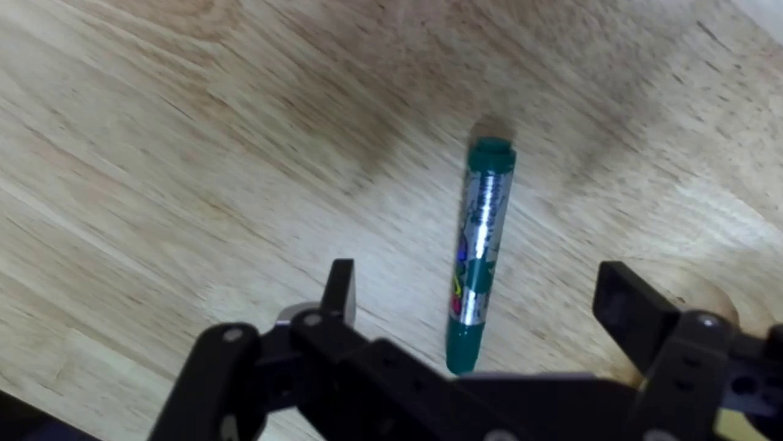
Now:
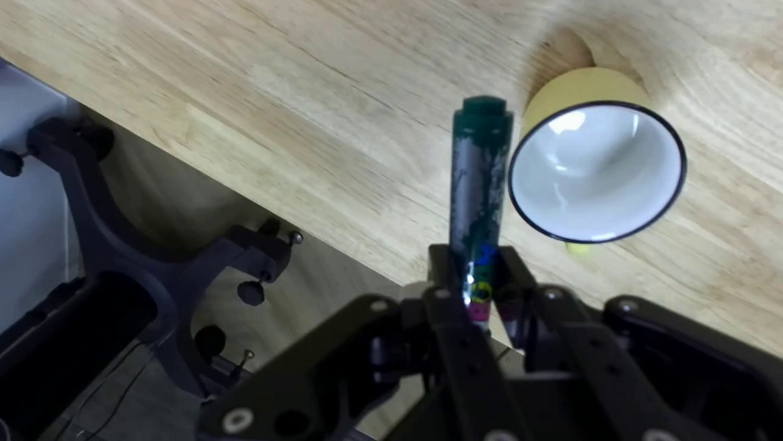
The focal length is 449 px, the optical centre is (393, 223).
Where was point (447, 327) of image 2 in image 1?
on the gripper
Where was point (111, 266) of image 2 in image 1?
out of view
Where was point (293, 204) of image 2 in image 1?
out of view
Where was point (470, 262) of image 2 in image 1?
moved
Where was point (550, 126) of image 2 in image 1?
hidden
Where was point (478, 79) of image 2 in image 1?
[573, 332]
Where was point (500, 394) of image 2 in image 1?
on the gripper
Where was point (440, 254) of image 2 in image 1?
on the gripper
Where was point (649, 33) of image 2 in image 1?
out of view
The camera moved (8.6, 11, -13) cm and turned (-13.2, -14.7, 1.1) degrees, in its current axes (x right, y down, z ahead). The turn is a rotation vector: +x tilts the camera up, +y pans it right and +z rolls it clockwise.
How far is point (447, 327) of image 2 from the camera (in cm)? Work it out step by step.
Match in image 1: it moves with the camera, so can't triangulate
Depth ~ 10.3 cm
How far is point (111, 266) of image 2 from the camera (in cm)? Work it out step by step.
Match in image 1: out of view, so can't triangulate
Depth ~ 135.0 cm
